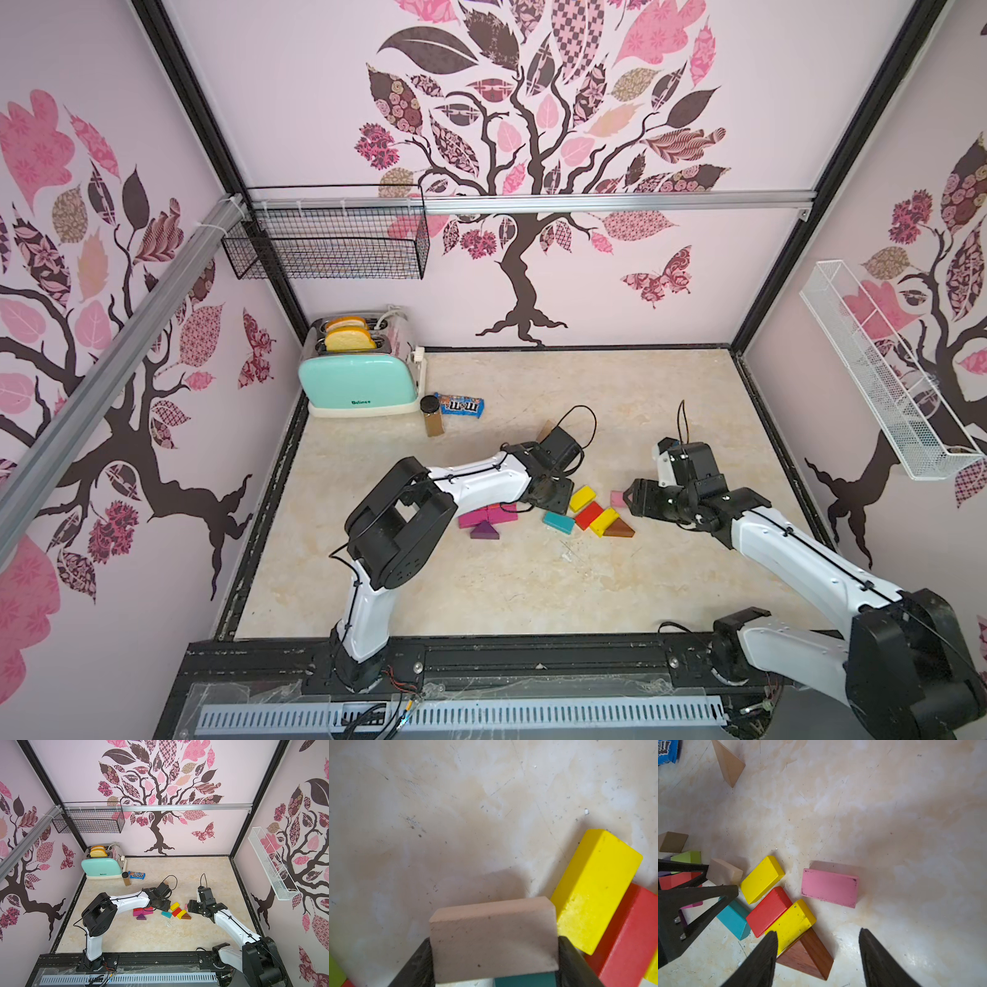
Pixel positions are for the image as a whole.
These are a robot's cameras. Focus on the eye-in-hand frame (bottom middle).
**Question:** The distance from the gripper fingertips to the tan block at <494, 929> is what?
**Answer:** 2.2 centimetres

